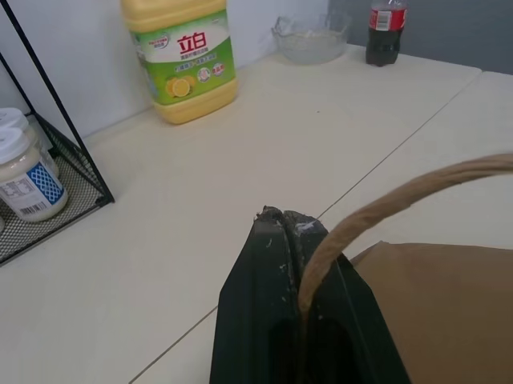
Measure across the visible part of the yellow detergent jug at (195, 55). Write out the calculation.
Actual size ≈ 13.8 cm
Opposite edges: (141, 63), (232, 50)
Size in pixels = √((232 − 141)² + (63 − 50)²) = 92 px
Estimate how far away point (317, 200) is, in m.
0.35
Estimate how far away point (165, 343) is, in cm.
25.0
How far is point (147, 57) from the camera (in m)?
0.42
